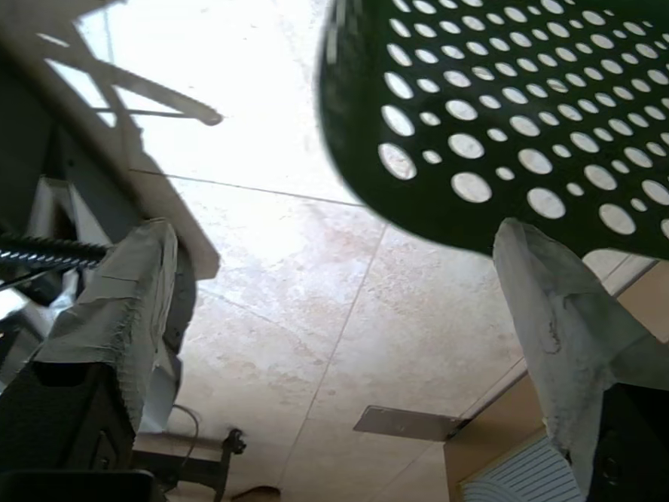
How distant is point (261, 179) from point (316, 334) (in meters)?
0.365

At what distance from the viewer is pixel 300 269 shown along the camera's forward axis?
0.761 m

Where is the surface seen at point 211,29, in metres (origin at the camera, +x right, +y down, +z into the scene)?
(-0.127, -0.226, 0.486)

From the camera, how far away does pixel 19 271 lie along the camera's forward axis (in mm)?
392

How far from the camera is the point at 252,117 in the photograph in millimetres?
564

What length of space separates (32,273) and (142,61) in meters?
0.255

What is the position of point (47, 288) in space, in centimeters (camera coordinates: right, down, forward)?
(-25.7, 3.3, 41.3)

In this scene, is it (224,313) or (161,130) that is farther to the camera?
(224,313)

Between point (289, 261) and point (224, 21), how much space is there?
36.4 cm

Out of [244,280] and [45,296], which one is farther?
[244,280]

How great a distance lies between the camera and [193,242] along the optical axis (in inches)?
28.07

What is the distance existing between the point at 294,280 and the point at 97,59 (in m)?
0.423

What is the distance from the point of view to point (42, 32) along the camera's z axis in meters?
0.475

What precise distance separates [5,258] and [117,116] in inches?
10.31

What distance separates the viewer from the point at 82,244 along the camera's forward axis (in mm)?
376

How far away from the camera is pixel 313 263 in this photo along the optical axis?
2.470 ft

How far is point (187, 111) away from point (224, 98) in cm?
4.8

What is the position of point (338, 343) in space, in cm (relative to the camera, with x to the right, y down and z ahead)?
(0.5, 17.3, 91.5)

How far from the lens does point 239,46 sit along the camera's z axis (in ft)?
1.642

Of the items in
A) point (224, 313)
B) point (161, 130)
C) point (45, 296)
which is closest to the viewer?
point (45, 296)

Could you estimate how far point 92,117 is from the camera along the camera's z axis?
0.552 metres

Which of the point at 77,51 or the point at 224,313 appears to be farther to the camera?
the point at 224,313

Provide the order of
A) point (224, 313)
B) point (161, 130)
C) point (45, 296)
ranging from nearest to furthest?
point (45, 296) < point (161, 130) < point (224, 313)
